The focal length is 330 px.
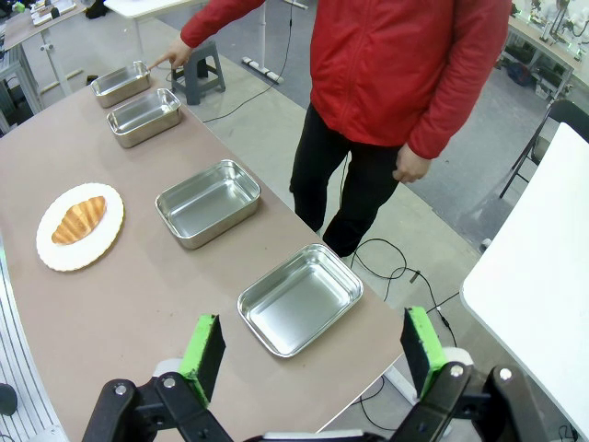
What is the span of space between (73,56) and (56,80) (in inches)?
17.97

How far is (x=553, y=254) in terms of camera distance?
665 mm

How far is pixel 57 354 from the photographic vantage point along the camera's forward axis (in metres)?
0.461

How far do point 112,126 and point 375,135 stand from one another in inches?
26.72

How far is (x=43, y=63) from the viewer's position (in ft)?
9.217

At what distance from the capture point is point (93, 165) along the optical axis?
28.22 inches

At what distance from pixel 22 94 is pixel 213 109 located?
1.650m

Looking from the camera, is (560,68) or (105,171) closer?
(105,171)

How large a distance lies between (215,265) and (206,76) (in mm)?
2241

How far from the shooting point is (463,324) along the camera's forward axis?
57.99 inches

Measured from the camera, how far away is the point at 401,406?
4.319ft

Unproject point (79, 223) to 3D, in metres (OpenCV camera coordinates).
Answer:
(-0.440, -0.009, 0.580)

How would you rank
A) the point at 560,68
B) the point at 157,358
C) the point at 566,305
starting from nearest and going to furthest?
1. the point at 157,358
2. the point at 566,305
3. the point at 560,68

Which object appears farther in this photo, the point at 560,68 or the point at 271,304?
the point at 560,68

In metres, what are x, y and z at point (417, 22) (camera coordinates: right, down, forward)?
(0.235, -0.394, 0.524)

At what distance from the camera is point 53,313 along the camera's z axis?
504 mm

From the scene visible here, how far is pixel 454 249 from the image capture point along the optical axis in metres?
1.725

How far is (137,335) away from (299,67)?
271.2 cm

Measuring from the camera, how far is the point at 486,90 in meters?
2.855

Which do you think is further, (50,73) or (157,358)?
(50,73)

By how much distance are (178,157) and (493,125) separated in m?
2.781

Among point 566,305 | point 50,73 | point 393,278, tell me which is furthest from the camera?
point 50,73

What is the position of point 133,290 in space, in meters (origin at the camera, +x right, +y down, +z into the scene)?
(-0.294, 0.114, 0.551)
